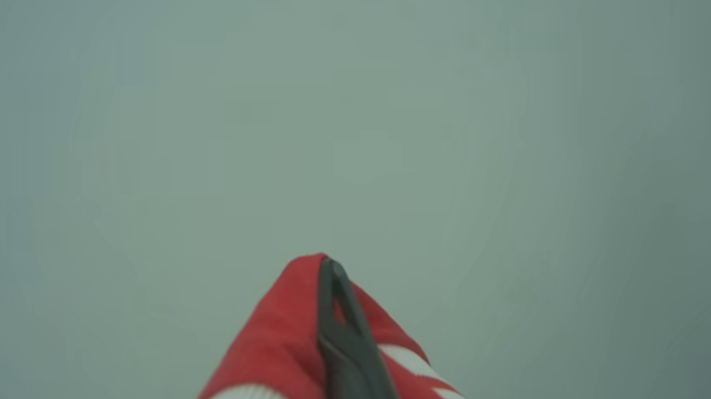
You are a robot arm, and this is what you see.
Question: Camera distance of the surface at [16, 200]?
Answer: 40.6 cm

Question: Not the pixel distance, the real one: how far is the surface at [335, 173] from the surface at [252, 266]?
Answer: 13.9 cm

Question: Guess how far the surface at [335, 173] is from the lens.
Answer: 48.4 cm

